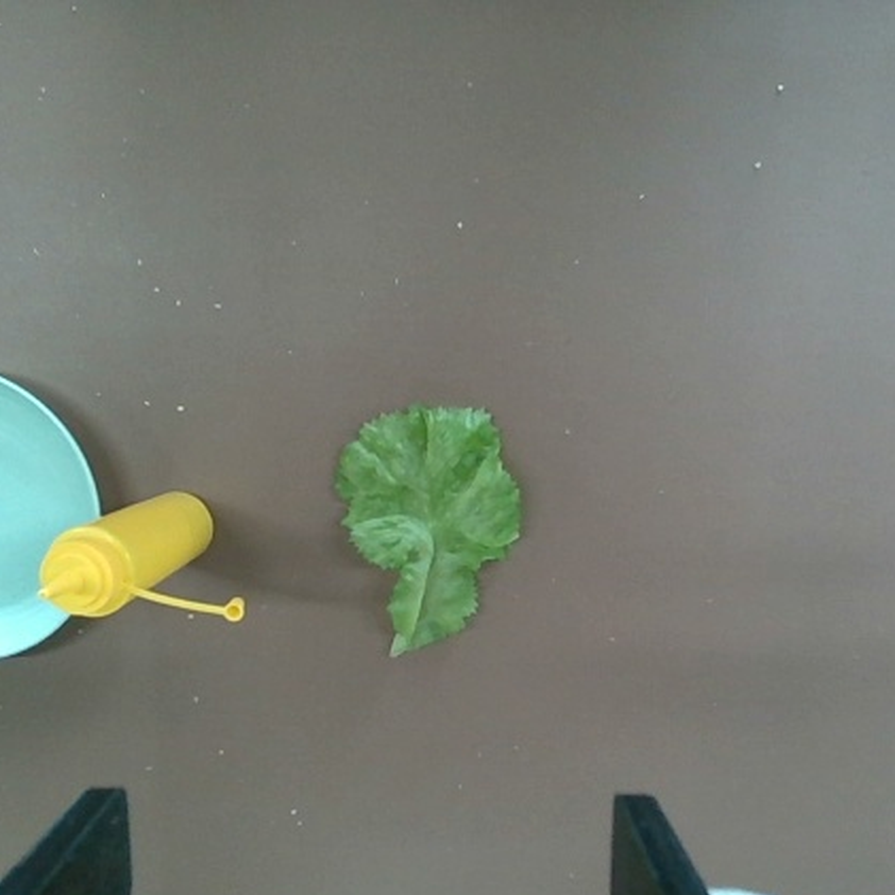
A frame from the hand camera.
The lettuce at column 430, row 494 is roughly 11 cm across.
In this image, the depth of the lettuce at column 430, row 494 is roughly 54 cm.
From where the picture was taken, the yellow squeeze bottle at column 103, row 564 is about 41 cm away.
